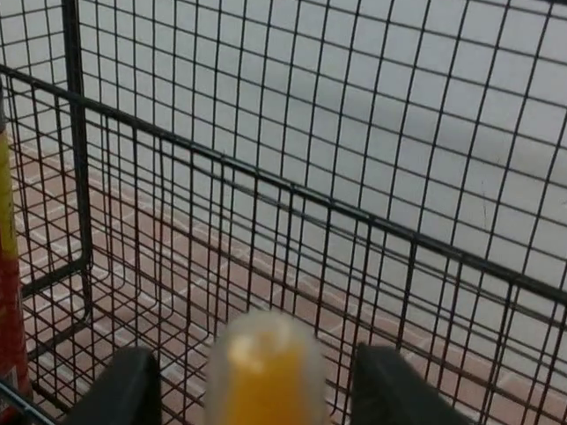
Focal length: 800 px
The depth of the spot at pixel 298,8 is 18.3 in.
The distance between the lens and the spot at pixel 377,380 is 4.0 in.
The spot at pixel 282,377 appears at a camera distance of 3.8 in.
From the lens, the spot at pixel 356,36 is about 17.9 in away.
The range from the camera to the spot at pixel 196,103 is 22.1 in.
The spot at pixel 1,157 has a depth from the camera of 10.9 in.
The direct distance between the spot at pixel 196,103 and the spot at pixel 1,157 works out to 11.5 in.
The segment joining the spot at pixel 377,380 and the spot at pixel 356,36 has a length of 14.7 in.
